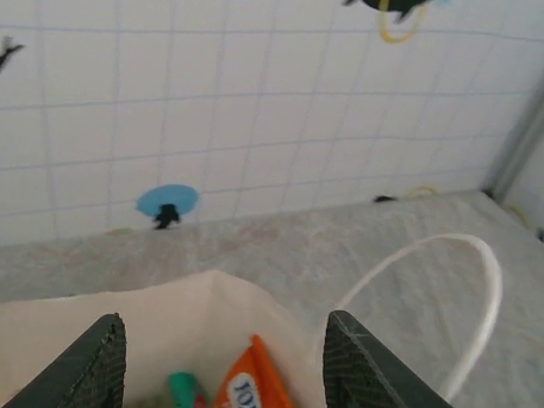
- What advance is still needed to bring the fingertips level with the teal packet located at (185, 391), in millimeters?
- 135 millimeters
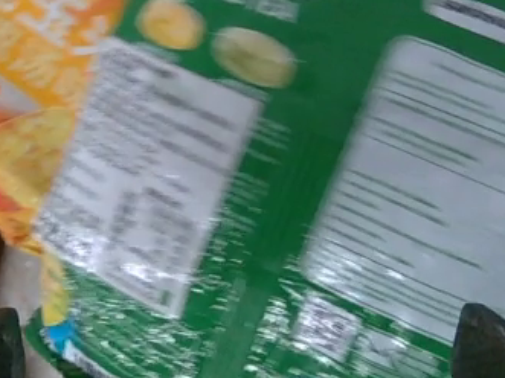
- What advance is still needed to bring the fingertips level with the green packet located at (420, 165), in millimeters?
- 41 millimeters
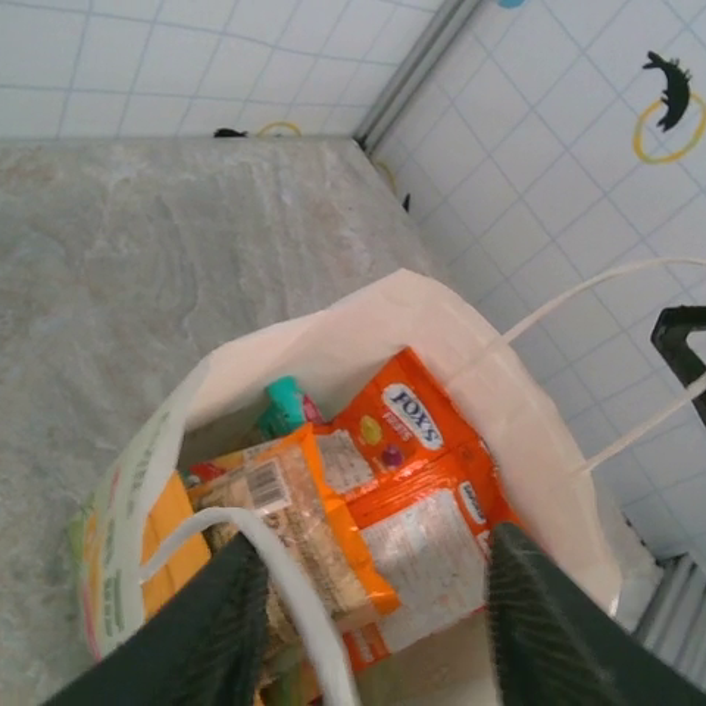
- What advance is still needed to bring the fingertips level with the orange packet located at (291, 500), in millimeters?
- 135 millimeters
